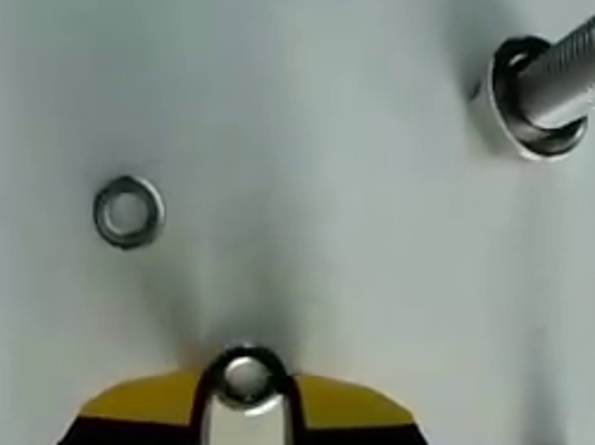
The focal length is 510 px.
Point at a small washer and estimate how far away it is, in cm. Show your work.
Position in the image: (129, 205)
Endpoints: (128, 177), (128, 248)
Span in the image = 248 − 177 = 71 px
Actual span ≈ 1.9 cm
Distance = focal length × actual span ÷ span in the image = 510 × 1.9 ÷ 71 = 13.6 cm
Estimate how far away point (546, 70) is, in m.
0.10
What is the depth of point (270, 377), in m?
0.12
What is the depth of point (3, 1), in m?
0.14
